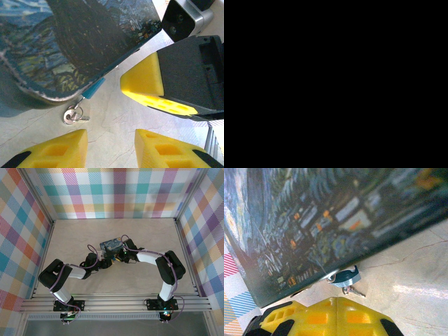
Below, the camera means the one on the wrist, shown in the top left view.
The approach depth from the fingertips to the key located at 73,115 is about 4 cm.
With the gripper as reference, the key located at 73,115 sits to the left.
